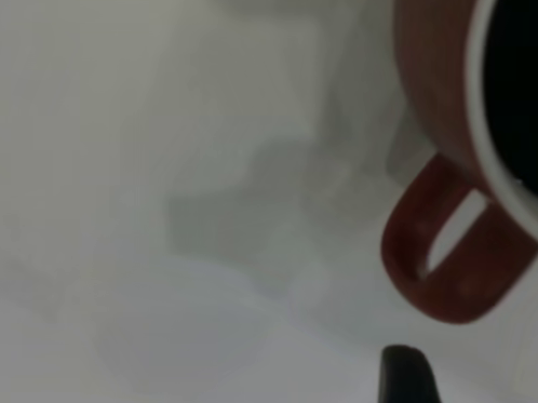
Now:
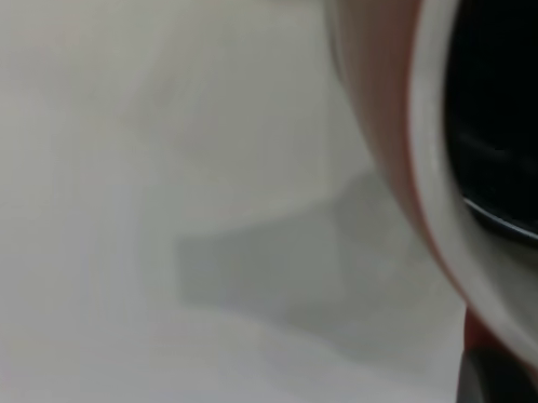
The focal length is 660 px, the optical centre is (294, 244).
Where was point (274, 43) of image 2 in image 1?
out of view
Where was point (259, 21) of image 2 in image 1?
out of view
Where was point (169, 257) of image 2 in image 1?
out of view
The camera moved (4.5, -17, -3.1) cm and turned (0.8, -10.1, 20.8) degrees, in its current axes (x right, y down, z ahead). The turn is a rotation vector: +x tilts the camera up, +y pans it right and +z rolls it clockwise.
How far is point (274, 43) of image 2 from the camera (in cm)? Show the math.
Same point in image 1: out of view, so can't triangulate
Depth by eye ≈ 16.3 cm
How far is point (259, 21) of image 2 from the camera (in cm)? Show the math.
Same point in image 1: out of view, so can't triangulate
Depth by eye ≈ 16.0 cm
